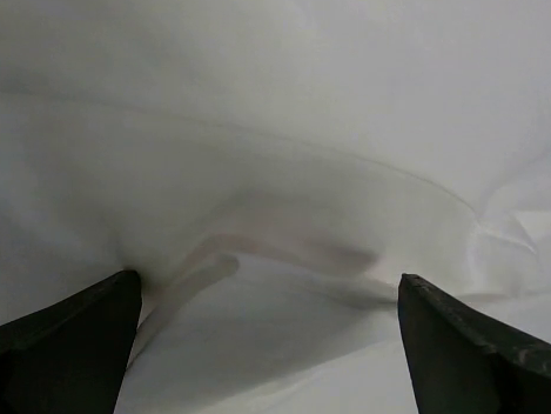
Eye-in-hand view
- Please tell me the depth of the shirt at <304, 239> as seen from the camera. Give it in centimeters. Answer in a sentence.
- The camera sees the shirt at <304, 239> at a depth of 17.6 centimeters.
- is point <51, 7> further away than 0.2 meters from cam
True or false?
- false
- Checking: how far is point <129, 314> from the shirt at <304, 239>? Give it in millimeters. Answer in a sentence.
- Measured point to point, point <129, 314> and the shirt at <304, 239> are 70 millimeters apart.
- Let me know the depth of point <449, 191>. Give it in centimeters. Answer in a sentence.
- From the lens, point <449, 191> is about 19.0 centimeters away.
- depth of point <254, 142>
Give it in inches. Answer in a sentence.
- The range from the camera to point <254, 142> is 5.9 inches.
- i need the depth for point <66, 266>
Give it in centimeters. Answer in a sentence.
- Point <66, 266> has a depth from the camera of 14.9 centimeters.
